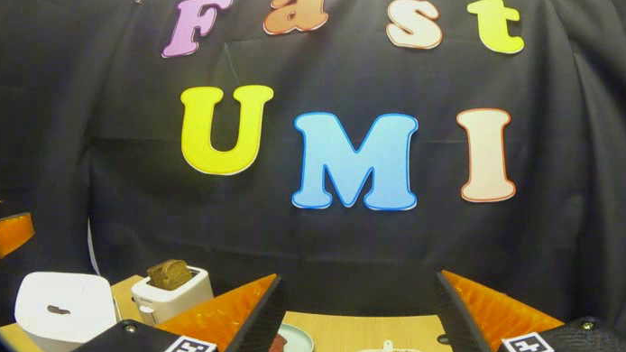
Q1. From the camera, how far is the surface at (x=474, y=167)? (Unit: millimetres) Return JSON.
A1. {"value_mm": 752}

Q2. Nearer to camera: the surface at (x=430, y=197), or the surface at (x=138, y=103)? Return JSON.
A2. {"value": "surface at (x=430, y=197)"}

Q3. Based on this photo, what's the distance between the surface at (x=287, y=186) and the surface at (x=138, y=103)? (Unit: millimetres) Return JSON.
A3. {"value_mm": 773}

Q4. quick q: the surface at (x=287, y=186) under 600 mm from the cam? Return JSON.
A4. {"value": false}

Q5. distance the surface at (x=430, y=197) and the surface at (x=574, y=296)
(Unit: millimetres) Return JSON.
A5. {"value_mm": 601}

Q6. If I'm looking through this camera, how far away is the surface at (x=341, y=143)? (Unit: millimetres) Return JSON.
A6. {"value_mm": 866}

